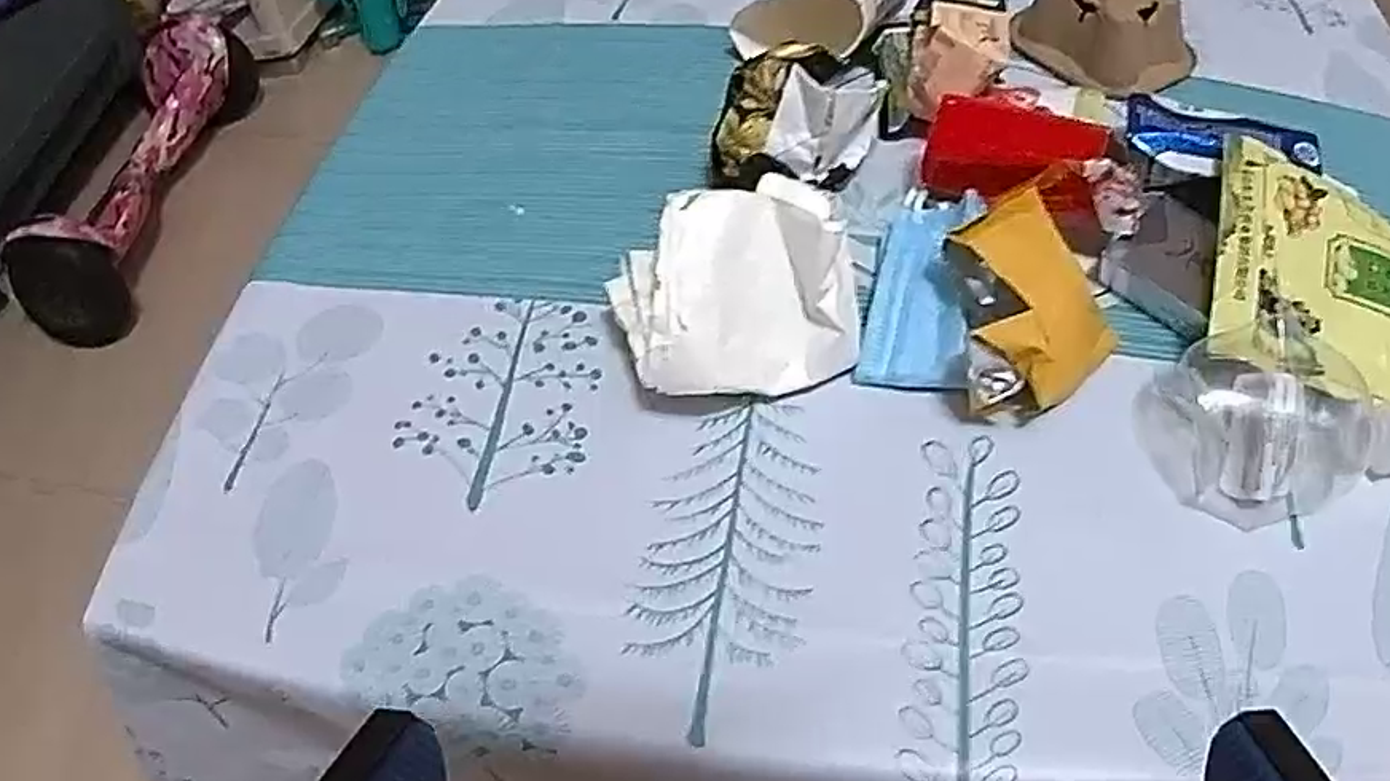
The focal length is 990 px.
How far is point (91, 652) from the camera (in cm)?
36.4
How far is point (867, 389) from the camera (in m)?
0.42
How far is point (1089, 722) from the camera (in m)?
0.33
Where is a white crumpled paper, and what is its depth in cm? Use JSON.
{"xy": [732, 306], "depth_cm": 39.4}
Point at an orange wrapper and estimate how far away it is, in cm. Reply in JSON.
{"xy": [1027, 314], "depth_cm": 38.5}
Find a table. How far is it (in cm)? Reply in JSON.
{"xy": [533, 649], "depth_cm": 35.7}
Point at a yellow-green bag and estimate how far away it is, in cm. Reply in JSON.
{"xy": [1346, 282], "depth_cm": 40.3}
